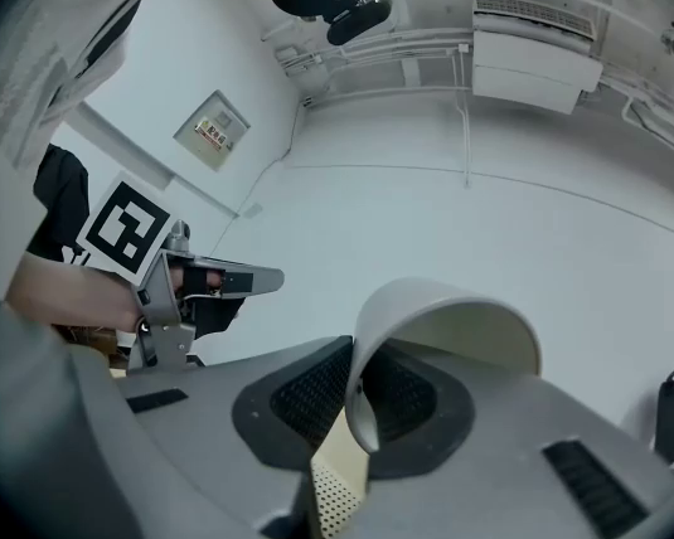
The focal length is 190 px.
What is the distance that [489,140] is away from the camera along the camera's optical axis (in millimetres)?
958

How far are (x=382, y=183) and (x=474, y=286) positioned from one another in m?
0.906

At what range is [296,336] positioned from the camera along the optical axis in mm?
1198

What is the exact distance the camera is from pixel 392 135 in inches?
52.16

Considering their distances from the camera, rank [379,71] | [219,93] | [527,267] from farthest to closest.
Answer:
[379,71] → [219,93] → [527,267]

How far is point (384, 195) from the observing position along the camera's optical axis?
1.206m

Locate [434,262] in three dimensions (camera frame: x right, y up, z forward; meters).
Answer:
(0.531, 0.031, 0.966)

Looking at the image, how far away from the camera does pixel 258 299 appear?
1426 millimetres

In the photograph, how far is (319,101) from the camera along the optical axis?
5.575 ft

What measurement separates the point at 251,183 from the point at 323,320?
57.20 inches

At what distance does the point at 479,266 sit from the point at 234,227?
6.566 feet

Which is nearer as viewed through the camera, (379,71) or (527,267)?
(527,267)

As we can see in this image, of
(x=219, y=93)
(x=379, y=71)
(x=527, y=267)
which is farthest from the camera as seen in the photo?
(x=379, y=71)

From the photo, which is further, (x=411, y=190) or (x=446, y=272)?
(x=411, y=190)

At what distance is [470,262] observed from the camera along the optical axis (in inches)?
34.58

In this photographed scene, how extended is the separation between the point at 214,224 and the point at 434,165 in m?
1.844

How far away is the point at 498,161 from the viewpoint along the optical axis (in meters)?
0.906

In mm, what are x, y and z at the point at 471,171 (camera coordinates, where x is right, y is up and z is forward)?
(891, 636, 980)

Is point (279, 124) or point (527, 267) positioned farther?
point (279, 124)

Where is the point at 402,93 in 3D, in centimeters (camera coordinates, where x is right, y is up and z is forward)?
(61.7, 172.4, 134.6)

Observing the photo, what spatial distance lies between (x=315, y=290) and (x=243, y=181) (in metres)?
1.261

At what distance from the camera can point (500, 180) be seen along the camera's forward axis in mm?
881

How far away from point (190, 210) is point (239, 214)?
1.483ft
